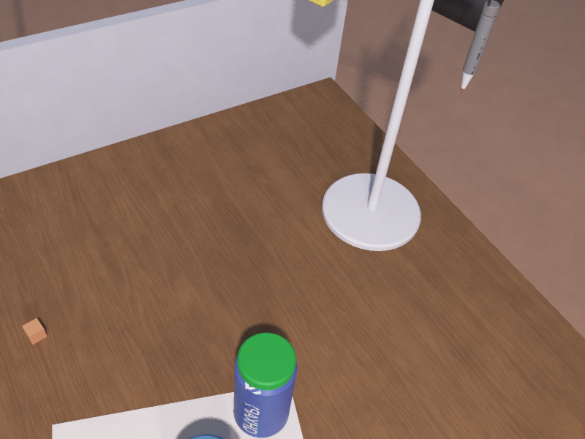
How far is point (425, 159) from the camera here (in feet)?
6.79

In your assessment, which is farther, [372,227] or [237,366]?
[372,227]

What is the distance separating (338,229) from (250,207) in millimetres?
142

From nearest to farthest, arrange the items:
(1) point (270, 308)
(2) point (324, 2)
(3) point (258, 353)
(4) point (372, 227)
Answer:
(3) point (258, 353)
(2) point (324, 2)
(1) point (270, 308)
(4) point (372, 227)

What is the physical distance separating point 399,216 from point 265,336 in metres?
0.38

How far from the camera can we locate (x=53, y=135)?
0.98 metres

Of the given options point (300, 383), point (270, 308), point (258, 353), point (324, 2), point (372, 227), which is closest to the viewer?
point (258, 353)

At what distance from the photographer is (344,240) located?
954 millimetres

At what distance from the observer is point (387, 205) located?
996 millimetres

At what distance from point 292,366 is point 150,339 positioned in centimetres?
24.5

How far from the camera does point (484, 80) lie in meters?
2.38

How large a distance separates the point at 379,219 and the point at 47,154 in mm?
528

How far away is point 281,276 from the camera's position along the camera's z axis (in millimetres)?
908

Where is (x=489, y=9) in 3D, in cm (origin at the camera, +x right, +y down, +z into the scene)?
(19.7, -21.0, 63.7)

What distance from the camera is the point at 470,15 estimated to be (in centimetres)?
81.8

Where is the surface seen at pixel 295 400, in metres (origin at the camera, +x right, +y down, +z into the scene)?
(0.003, 0.223, 0.787)

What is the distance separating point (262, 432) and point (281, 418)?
0.103 ft

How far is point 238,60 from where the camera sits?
107.2 centimetres

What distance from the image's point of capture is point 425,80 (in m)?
2.35

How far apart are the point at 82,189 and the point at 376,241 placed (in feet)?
1.50

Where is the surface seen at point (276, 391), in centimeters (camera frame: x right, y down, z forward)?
(-1.6, 17.9, 66.3)

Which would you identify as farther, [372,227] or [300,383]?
[372,227]

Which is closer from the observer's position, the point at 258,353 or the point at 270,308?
the point at 258,353
